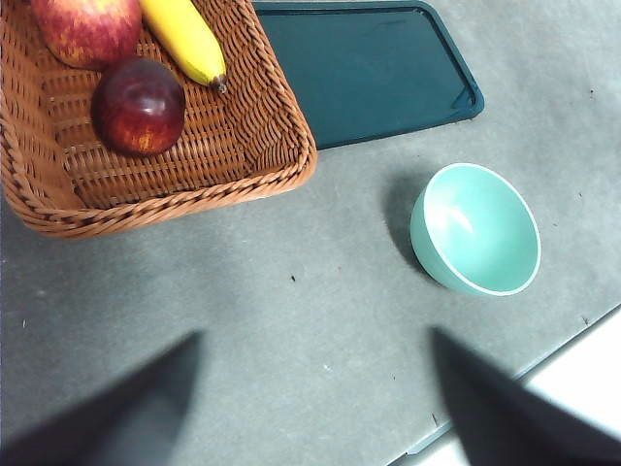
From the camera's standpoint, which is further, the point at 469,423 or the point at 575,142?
the point at 575,142

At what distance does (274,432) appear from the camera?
305mm

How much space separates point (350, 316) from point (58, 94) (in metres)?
0.275

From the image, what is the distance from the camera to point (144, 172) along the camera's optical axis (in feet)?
1.066

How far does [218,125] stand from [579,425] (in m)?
0.338

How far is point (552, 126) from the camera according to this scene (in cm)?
56.5

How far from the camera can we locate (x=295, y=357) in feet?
1.081

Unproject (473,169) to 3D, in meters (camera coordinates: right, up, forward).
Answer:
(0.141, 0.058, 0.399)

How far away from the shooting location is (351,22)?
0.485 m

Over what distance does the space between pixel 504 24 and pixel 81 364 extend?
2.098 ft

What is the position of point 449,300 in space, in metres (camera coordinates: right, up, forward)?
(0.121, -0.061, 0.405)

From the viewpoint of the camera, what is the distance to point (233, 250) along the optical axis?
1.117 feet

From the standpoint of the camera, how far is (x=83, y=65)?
0.320 m

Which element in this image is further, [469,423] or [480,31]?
[480,31]

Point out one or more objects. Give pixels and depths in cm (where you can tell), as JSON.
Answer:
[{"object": "empty teal bowl", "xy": [475, 228], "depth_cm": 43.8}, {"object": "red apple", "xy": [88, 29], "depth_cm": 29.0}, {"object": "wicker basket", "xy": [244, 174]}, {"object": "plum", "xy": [139, 108], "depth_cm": 28.1}, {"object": "banana", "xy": [186, 41], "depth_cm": 33.5}, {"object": "grey desk", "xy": [292, 321], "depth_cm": 33.8}]

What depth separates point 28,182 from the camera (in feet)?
0.802

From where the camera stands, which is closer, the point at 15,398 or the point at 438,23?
the point at 15,398
